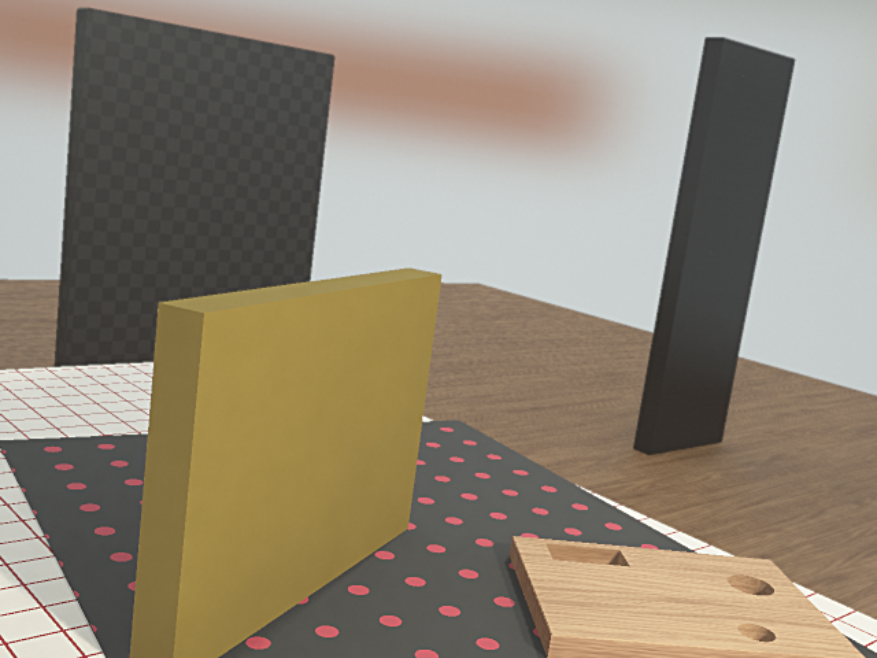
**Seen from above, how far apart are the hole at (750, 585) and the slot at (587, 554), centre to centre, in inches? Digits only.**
3

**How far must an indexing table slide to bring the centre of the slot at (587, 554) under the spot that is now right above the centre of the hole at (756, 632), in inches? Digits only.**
4

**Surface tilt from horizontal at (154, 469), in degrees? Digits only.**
90

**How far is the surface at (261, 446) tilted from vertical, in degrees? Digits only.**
0

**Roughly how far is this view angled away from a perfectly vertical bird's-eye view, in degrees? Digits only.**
79

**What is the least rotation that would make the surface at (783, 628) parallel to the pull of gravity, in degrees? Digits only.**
90

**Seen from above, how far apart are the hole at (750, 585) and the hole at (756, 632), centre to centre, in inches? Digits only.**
2

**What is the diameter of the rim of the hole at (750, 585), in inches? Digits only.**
1

